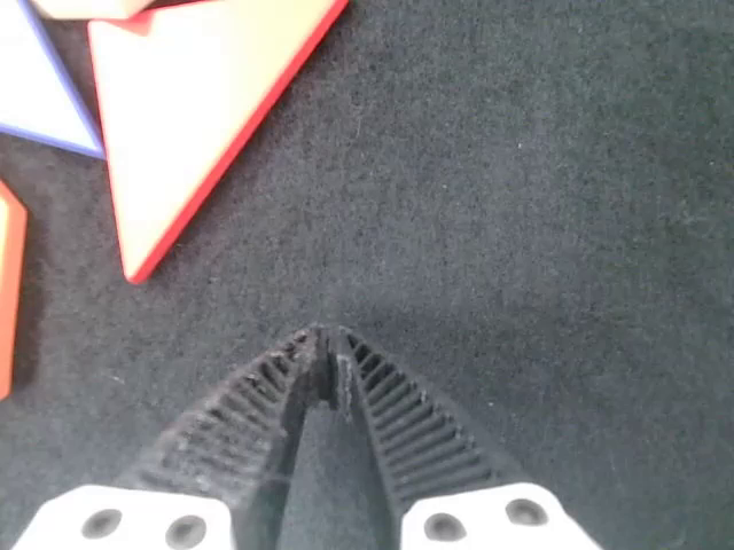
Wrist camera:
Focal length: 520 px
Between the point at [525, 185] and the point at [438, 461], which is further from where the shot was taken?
point at [525, 185]

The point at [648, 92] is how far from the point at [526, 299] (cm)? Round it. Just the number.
6

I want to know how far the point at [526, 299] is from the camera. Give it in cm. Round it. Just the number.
14

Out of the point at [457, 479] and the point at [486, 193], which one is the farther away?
point at [486, 193]

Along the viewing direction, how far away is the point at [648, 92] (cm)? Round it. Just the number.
14

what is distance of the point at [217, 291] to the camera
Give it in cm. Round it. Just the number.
14

